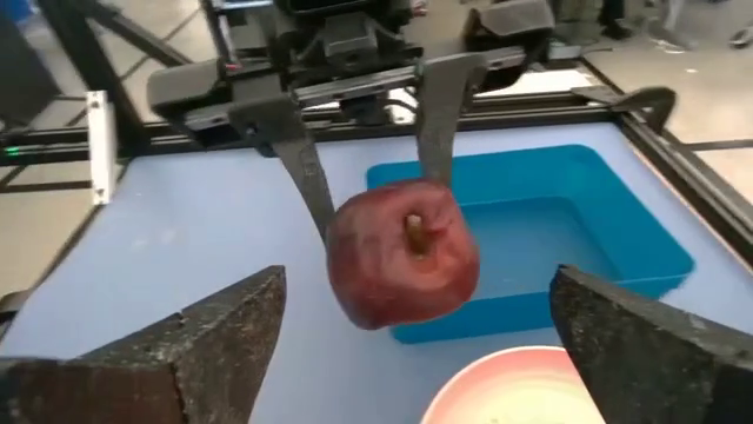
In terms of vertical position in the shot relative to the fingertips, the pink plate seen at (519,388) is further down.
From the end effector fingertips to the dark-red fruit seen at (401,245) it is 3 cm.
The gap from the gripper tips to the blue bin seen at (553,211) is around 38 cm.
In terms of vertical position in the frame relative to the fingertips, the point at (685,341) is further down.
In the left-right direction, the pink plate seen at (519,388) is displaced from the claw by 9 cm to the right.
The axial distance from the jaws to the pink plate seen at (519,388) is 12 cm.
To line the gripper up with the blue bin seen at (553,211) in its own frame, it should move 19 cm to the right and 9 cm down.
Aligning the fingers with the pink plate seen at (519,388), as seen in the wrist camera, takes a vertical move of 16 cm down.
